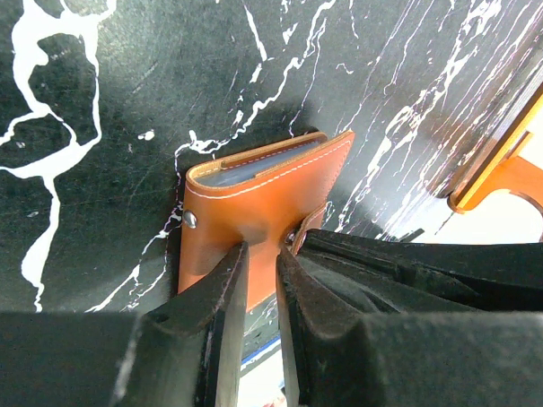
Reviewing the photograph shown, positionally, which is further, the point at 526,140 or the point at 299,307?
the point at 526,140

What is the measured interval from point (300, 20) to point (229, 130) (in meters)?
0.04

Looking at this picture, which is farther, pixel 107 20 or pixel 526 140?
pixel 526 140

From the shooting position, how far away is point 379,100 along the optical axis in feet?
0.58

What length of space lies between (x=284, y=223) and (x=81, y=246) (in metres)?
0.08

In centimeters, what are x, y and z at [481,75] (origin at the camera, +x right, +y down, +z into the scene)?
(15.9, -9.7, 26.7)

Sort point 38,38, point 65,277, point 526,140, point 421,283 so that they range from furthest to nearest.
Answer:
point 526,140 > point 421,283 > point 65,277 > point 38,38

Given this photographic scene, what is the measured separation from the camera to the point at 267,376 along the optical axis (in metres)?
0.54

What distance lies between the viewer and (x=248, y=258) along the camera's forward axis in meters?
0.15

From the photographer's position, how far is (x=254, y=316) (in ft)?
0.92

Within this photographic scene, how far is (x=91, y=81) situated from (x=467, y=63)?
23.5 centimetres

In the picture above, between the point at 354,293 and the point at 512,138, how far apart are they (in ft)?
1.38

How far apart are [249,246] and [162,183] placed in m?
0.05

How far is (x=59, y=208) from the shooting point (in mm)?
91

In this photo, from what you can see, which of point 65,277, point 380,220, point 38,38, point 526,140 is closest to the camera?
point 38,38

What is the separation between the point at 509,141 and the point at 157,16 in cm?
49.3

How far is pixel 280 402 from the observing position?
0.84m

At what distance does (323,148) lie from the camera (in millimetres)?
134

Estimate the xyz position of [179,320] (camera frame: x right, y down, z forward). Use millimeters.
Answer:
(-19, 24, 71)

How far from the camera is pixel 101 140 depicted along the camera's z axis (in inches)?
3.42

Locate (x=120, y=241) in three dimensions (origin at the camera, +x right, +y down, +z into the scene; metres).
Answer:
(-0.050, 0.013, 0.116)

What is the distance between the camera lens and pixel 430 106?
0.23m

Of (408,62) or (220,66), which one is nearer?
(220,66)
